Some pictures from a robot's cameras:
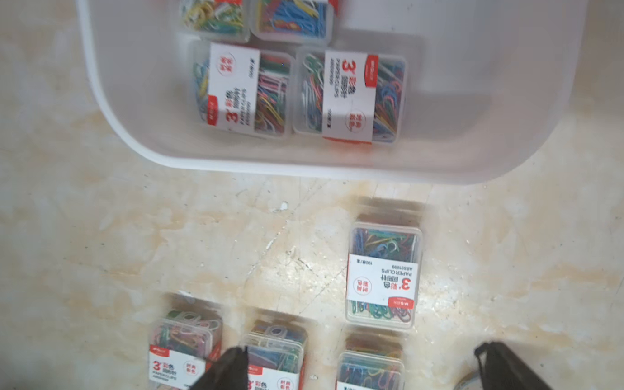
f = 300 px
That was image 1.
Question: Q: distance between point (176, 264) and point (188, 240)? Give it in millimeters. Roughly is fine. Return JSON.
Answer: {"value_mm": 25}

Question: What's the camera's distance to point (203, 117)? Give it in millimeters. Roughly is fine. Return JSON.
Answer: {"value_mm": 217}

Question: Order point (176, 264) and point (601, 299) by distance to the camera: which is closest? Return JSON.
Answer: {"value": "point (601, 299)"}

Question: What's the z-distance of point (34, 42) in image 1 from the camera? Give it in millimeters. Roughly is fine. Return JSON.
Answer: {"value_mm": 275}

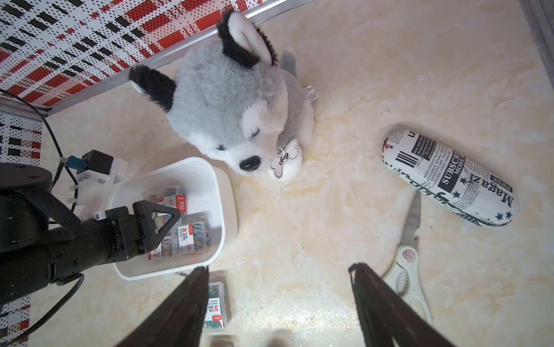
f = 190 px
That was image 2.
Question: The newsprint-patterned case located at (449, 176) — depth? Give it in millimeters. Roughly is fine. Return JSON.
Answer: {"value_mm": 246}

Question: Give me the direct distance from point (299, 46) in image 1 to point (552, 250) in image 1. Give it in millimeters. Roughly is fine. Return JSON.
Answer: {"value_mm": 220}

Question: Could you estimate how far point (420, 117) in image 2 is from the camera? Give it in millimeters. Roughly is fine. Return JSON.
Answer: {"value_mm": 294}

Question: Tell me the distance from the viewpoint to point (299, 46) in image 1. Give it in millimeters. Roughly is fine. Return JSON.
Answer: {"value_mm": 197}

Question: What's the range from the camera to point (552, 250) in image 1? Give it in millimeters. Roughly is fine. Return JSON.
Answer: {"value_mm": 193}

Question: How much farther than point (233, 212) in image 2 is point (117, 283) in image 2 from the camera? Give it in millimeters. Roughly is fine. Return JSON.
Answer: {"value_mm": 78}

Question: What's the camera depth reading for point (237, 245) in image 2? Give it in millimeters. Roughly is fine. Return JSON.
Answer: {"value_mm": 358}

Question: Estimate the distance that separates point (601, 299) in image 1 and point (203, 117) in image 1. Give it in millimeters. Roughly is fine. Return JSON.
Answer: {"value_mm": 306}

